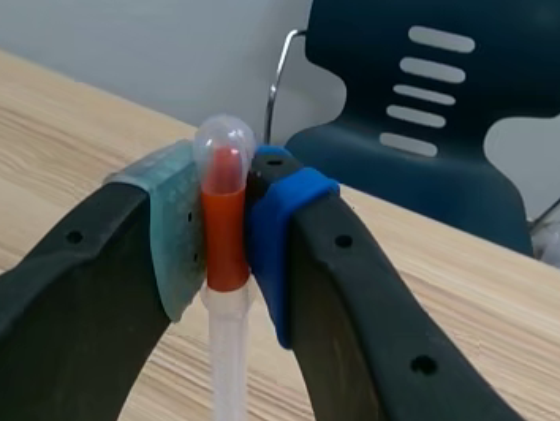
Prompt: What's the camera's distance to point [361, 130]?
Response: 43.4 in.

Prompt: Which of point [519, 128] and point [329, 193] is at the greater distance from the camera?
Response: Point [519, 128].

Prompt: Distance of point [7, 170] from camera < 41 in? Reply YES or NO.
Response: YES.

